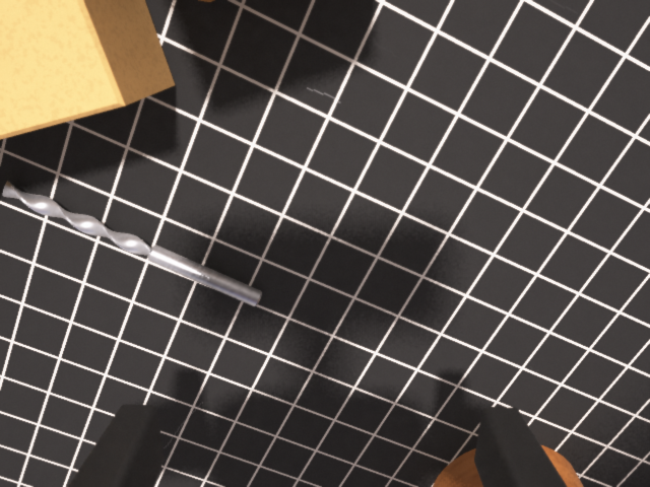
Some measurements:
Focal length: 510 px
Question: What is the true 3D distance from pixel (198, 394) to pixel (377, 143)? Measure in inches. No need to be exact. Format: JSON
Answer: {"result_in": 4}

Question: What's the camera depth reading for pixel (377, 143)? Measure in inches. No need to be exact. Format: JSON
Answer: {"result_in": 5}

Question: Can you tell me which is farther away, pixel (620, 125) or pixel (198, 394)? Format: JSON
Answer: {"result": "pixel (198, 394)"}

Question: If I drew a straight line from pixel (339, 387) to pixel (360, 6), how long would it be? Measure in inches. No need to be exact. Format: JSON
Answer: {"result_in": 4}

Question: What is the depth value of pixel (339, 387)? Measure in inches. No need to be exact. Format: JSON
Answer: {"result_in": 6}

